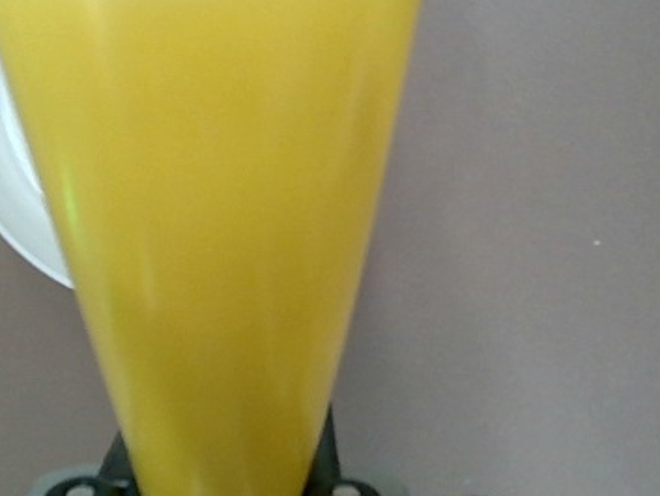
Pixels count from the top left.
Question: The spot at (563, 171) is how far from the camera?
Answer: It's roughly 30.9 centimetres from the lens.

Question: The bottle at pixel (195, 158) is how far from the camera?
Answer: It's roughly 6.0 centimetres from the lens.

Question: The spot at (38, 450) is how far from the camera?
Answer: It's roughly 36.5 centimetres from the lens.

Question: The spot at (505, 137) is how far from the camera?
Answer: It's roughly 30.9 centimetres from the lens.

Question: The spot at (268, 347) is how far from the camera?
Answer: It's roughly 8.0 centimetres from the lens.

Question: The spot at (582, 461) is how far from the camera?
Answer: It's roughly 33.4 centimetres from the lens.

